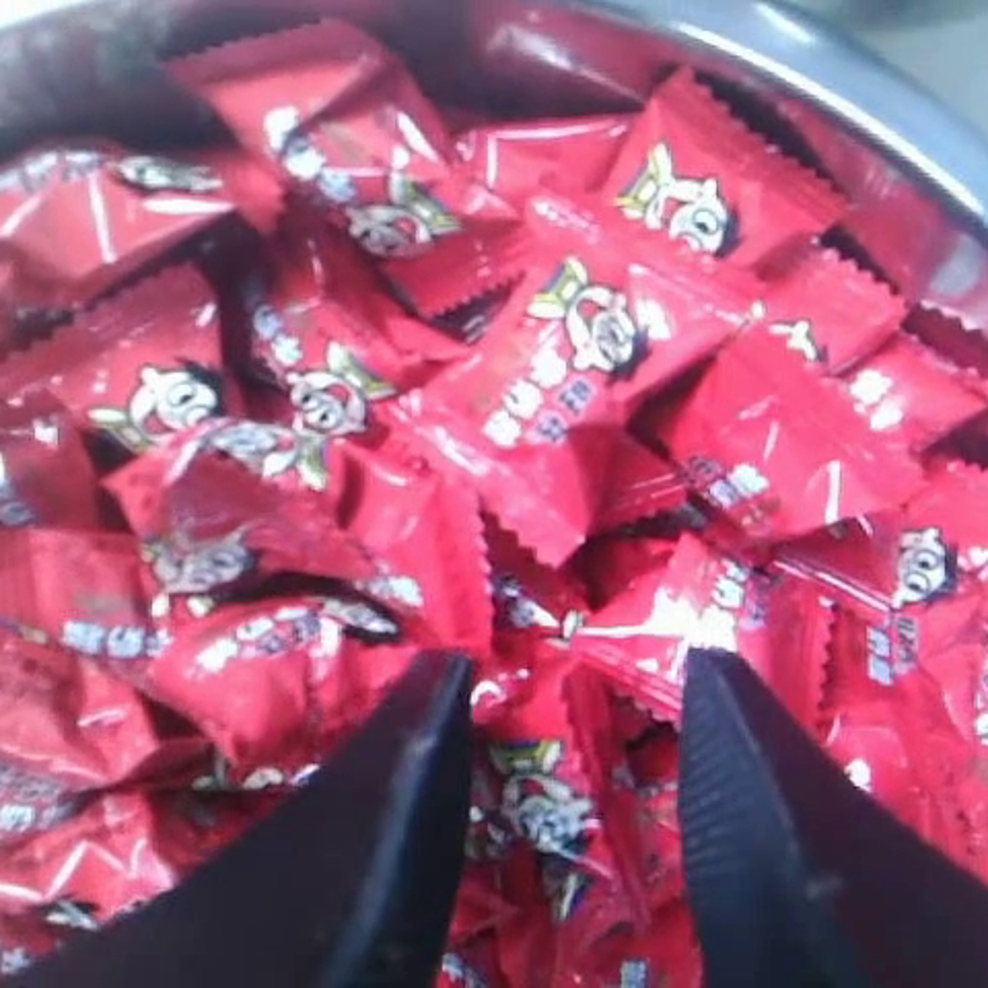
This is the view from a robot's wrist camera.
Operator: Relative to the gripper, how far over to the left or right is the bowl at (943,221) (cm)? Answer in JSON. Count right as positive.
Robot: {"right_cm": 4.5}
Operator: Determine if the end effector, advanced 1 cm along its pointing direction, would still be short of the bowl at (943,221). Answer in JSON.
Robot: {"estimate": true}
